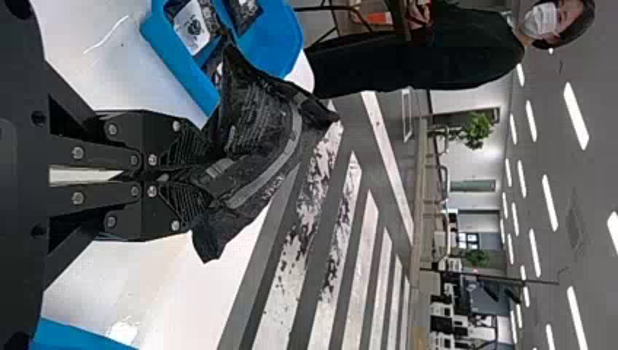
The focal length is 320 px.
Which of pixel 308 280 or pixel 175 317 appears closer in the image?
pixel 175 317

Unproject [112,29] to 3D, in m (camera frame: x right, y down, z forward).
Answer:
(-0.246, -0.176, 0.383)

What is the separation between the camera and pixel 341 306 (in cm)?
304.1

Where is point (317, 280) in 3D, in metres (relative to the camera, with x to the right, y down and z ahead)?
(0.025, 0.879, 2.591)

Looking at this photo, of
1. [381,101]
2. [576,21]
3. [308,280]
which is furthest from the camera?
[381,101]

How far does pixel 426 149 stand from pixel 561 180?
3128 mm

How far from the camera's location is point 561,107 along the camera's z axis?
522.1 centimetres

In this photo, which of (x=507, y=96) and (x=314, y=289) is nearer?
(x=314, y=289)

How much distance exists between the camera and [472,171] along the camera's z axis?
8.091 metres

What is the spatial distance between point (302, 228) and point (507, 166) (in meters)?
7.168

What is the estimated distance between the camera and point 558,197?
5.553 meters

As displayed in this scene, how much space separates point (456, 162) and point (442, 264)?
265.7 centimetres

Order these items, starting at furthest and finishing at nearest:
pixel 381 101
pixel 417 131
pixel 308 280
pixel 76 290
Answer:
pixel 417 131 > pixel 381 101 > pixel 308 280 > pixel 76 290

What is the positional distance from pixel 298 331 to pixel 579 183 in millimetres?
4998

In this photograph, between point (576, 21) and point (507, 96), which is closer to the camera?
point (576, 21)

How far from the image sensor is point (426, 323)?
727.8cm

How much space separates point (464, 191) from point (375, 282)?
5.412 meters

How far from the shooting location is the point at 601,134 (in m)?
4.187

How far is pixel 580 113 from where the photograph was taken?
461.9cm

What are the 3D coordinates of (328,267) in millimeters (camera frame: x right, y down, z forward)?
(131, 842, 2828)

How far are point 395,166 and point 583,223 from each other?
9.563ft

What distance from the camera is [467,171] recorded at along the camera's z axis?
8143mm

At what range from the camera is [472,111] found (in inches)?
295.56
